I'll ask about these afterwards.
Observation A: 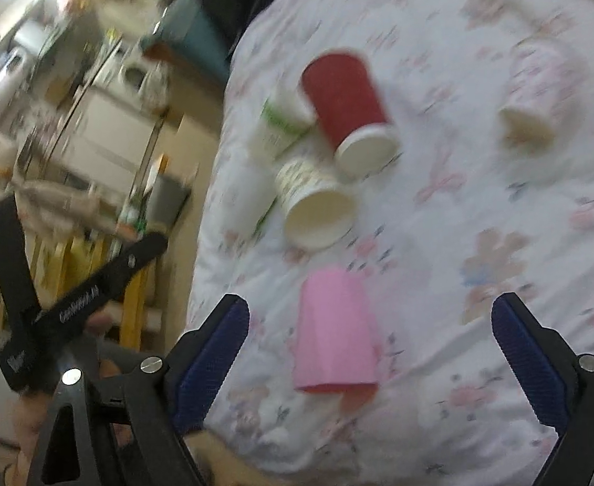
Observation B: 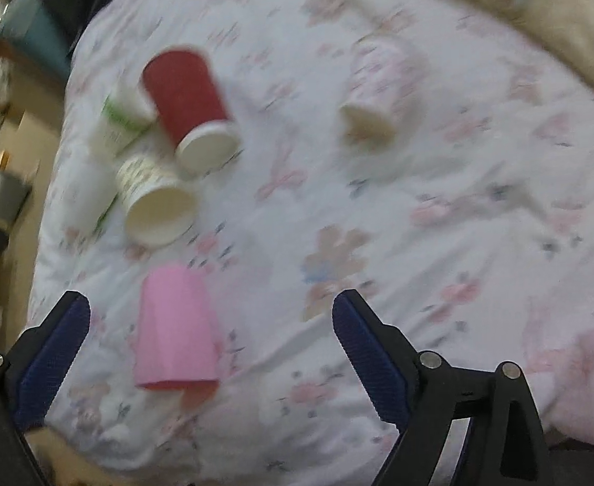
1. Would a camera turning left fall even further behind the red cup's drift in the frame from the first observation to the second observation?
No
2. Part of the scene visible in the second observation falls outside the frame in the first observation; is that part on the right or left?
Right
